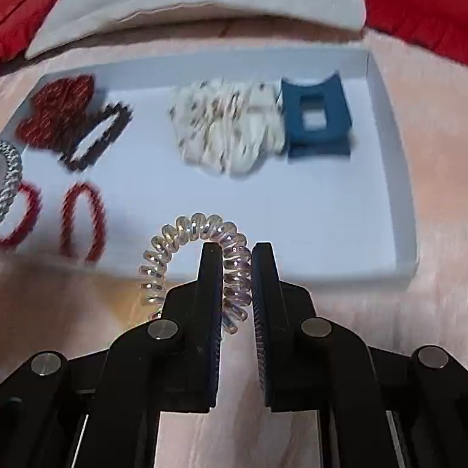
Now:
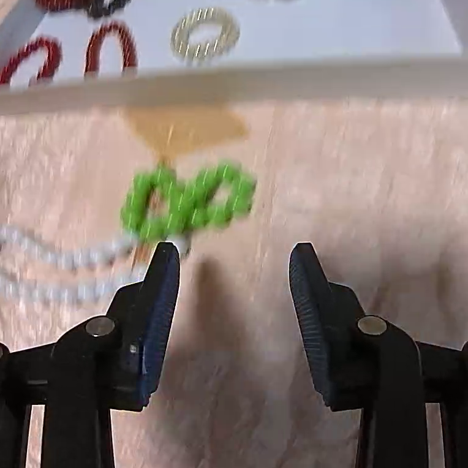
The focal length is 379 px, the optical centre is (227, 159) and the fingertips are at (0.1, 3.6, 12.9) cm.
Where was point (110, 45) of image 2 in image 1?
[82, 208]
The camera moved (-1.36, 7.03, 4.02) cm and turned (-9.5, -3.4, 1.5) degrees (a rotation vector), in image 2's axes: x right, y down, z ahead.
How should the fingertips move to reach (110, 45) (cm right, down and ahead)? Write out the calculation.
In image 1: (82, 208)
Lens distortion: too large to triangulate
Depth ≈ 24.2 cm
Right of the camera ≈ -8.0 cm
Down from the camera ≈ -7.8 cm
From the fingertips = (right, down, depth) - fingertips = (-8.0, -7.8, 24.2) - (0.1, 3.6, 12.9) = (-8.1, -11.4, 11.3) cm
Between the fingers? no
